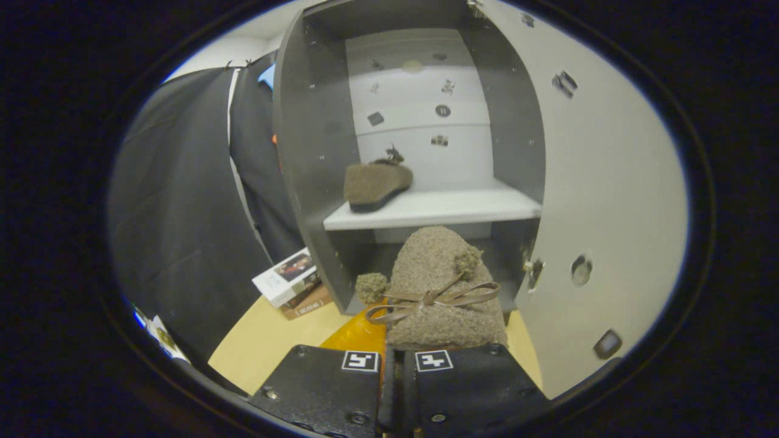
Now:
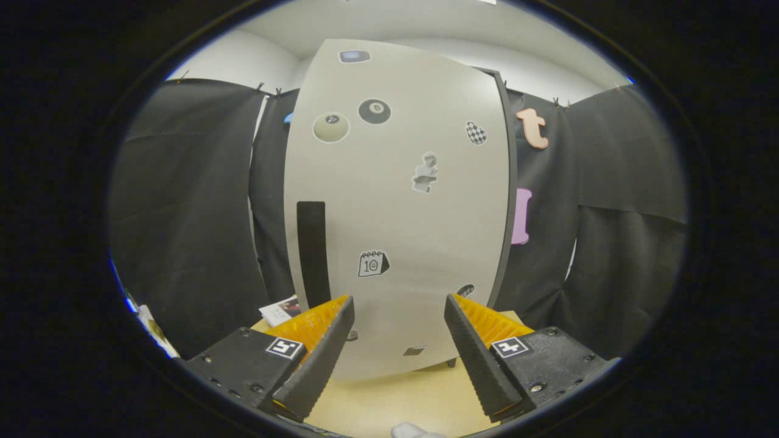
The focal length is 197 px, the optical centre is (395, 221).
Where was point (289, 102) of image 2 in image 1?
[261, 66]
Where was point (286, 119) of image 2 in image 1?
[260, 78]
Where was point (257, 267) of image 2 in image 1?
[256, 235]
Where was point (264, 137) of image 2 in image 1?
[240, 102]
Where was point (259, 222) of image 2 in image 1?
[248, 184]
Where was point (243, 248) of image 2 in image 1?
[235, 216]
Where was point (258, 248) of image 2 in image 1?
[253, 213]
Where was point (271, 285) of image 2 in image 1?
[274, 250]
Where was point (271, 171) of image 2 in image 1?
[251, 127]
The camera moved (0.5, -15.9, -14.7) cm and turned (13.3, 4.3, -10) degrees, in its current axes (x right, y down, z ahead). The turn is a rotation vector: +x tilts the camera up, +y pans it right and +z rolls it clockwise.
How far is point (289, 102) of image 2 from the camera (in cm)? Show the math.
Same point in image 1: (261, 66)
Lens distortion: too large to triangulate
Estimated depth ≈ 76.3 cm
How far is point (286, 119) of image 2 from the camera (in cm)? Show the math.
Same point in image 1: (260, 78)
Lens distortion: too large to triangulate
Estimated depth ≈ 77.1 cm
